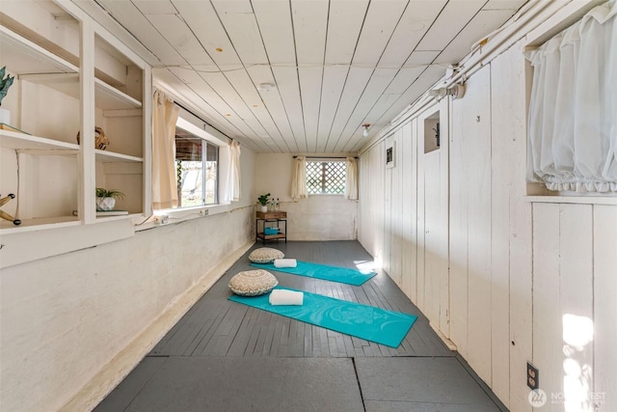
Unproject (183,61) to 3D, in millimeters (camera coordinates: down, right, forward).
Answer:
(-961, -829, 1659)

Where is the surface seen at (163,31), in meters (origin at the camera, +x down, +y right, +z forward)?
(-0.94, -0.78, 1.35)

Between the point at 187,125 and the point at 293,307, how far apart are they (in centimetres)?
226

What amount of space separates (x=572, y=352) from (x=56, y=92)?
2.64 m

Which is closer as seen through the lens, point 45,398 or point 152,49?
point 45,398

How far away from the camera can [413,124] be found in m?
2.54

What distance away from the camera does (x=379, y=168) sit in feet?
12.8

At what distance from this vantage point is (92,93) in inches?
48.0

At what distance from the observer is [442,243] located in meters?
1.97

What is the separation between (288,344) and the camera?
184 centimetres

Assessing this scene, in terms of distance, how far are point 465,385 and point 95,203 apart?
2310 mm

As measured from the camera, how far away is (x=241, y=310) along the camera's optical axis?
2377mm

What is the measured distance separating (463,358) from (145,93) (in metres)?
2.74

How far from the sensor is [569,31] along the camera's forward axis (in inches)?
37.9

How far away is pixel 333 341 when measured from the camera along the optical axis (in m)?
1.90

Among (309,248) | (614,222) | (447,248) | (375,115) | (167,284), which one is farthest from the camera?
(309,248)

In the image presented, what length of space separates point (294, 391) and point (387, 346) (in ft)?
2.52

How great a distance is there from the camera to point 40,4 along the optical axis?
3.65 ft

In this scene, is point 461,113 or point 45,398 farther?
point 461,113

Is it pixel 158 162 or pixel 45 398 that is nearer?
pixel 45 398

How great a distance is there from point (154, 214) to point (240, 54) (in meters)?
1.42

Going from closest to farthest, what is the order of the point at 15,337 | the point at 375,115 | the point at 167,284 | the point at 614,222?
the point at 614,222 → the point at 15,337 → the point at 167,284 → the point at 375,115

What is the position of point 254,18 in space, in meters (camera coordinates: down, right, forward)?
(-0.92, -0.27, 1.23)
